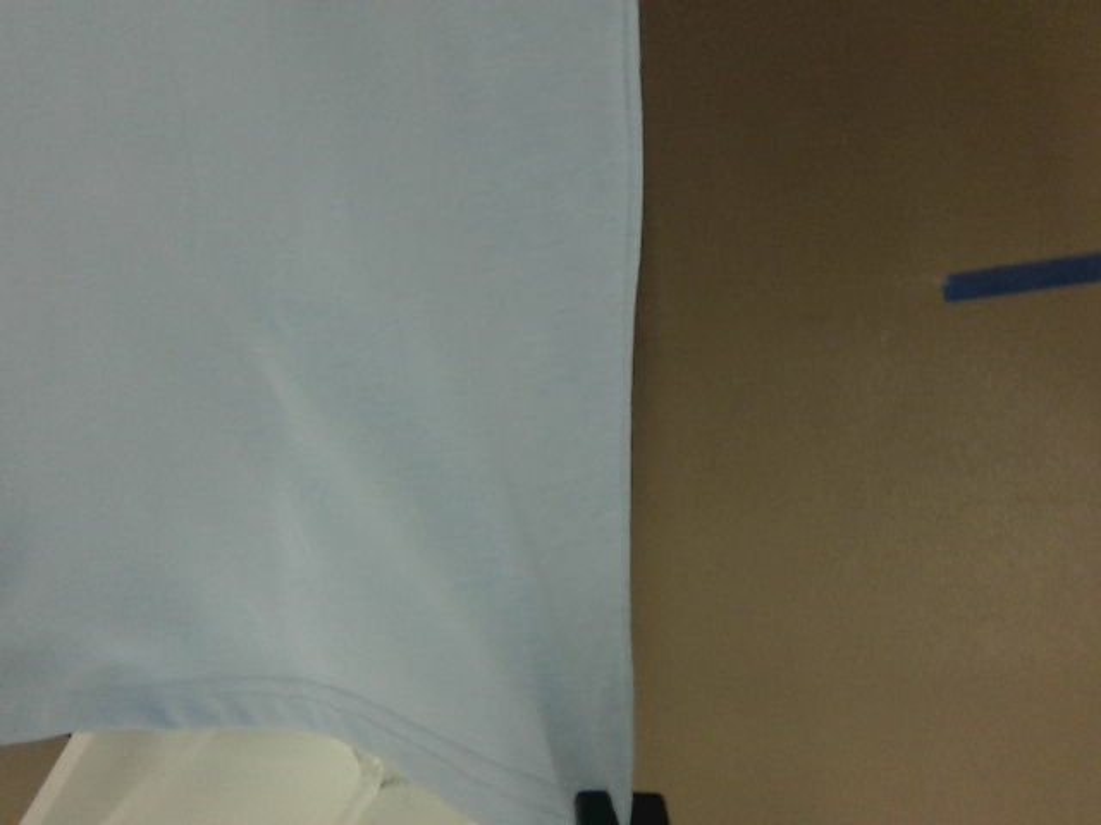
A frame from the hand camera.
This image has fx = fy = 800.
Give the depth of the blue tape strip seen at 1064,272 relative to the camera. ~263 millimeters
